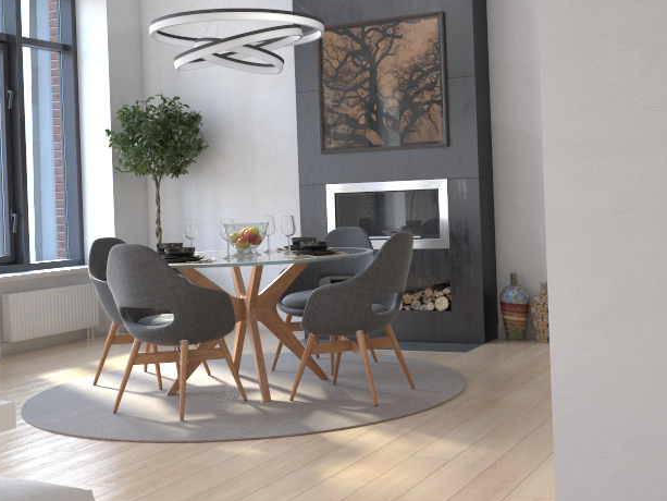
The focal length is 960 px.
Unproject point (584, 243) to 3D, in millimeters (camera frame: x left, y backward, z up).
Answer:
(-556, -2110, 15)

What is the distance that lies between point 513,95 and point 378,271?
268cm

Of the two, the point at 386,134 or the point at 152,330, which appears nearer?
the point at 152,330

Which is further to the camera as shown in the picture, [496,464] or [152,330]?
[152,330]

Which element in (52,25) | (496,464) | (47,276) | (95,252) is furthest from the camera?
(52,25)

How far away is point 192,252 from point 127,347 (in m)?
2.67

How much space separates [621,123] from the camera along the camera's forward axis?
2053mm

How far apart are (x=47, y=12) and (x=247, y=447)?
17.5 ft

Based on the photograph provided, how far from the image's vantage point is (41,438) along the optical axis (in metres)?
4.70

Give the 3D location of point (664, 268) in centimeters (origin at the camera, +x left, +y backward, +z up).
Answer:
(-71, -203, -4)

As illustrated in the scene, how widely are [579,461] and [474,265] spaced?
485cm

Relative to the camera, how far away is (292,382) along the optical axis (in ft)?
18.9

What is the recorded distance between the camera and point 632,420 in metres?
2.09

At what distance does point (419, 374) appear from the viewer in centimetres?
584

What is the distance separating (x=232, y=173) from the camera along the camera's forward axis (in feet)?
27.2

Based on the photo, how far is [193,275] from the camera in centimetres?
556

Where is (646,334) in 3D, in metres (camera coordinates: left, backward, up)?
(-0.68, -2.06, -0.18)

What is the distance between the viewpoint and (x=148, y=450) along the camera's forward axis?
4.36 meters

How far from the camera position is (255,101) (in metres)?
8.14

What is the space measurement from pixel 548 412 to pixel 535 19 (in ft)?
11.1

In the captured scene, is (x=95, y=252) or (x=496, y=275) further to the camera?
(x=496, y=275)

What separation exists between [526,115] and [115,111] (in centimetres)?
355

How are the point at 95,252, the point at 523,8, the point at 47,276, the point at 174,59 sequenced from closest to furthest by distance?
1. the point at 174,59
2. the point at 95,252
3. the point at 523,8
4. the point at 47,276
